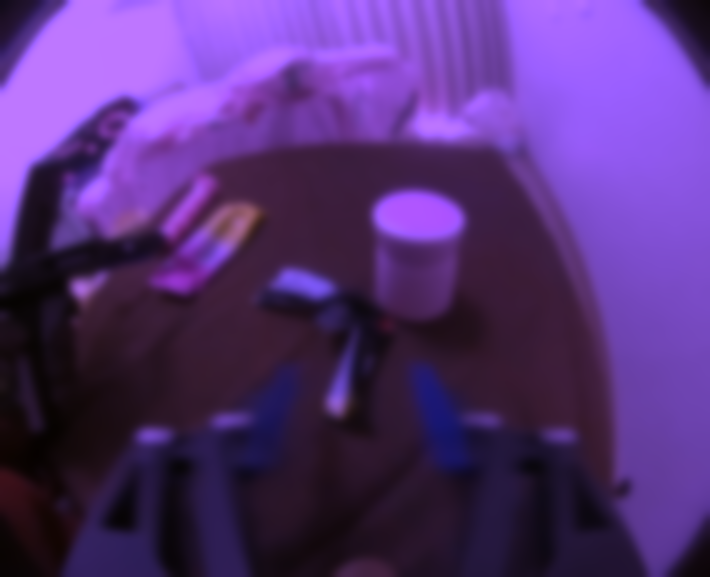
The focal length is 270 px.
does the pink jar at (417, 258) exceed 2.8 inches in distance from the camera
Yes.
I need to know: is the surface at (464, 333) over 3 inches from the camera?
Yes.
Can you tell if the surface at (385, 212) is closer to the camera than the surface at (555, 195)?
Yes.
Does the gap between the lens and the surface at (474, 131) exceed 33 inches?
Yes.
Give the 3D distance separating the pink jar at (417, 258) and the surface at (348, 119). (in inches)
19.8 inches.
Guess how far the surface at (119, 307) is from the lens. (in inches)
8.5 inches.
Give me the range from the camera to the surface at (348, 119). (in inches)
19.3 inches.
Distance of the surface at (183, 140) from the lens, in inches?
21.0 inches.
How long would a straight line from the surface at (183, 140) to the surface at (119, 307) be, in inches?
22.5 inches.
